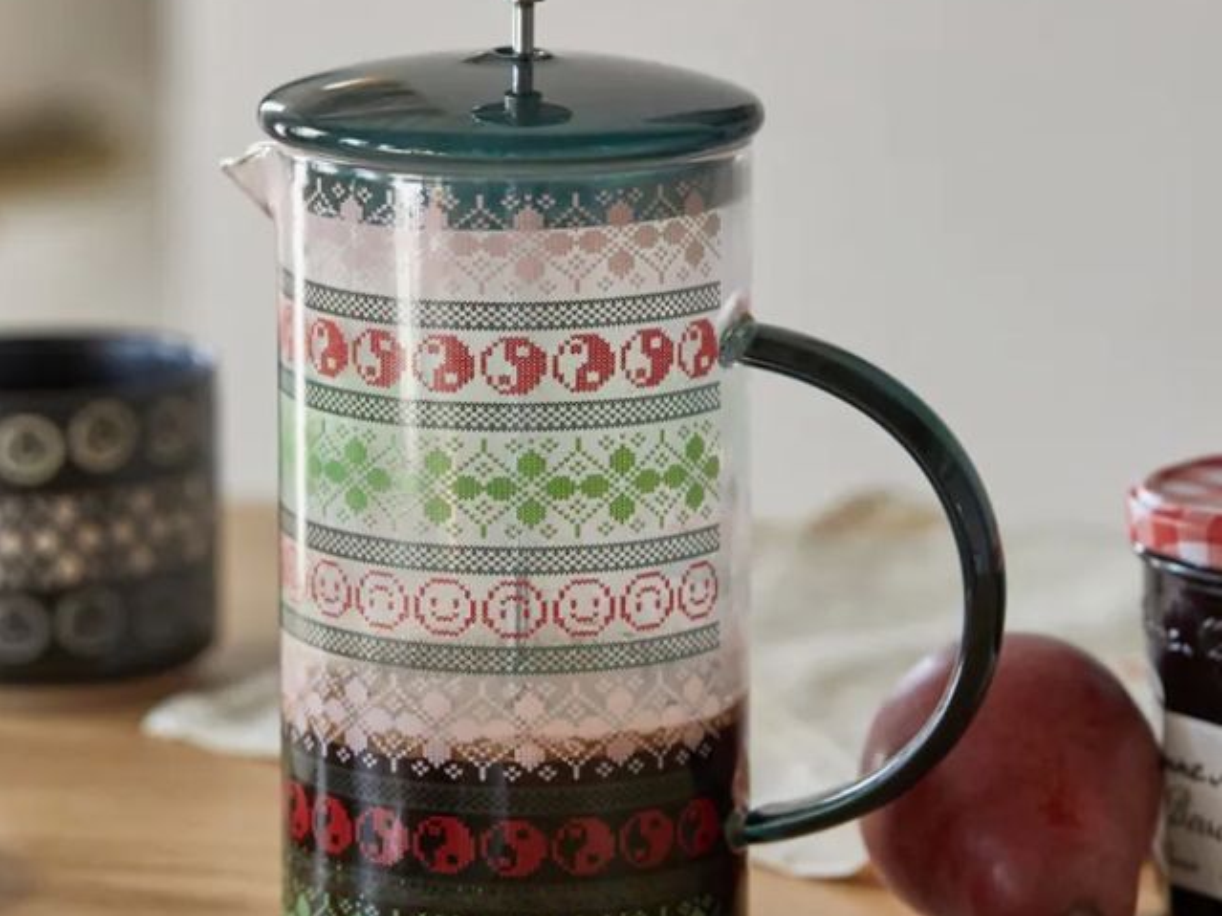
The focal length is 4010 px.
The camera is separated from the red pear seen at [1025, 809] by 0.833 meters.
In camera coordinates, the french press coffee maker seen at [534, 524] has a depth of 0.783 meters.
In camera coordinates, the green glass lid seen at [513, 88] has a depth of 0.786 meters.
